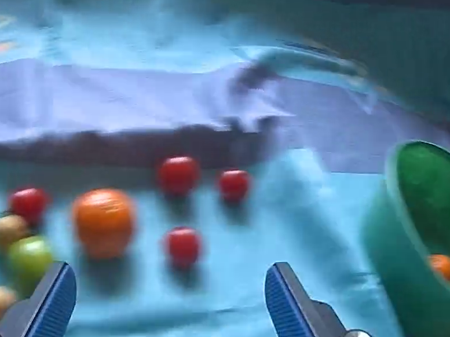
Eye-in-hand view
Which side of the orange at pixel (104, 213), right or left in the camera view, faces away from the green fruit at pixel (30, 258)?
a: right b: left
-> a
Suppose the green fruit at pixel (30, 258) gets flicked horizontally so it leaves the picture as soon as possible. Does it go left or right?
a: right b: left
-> b
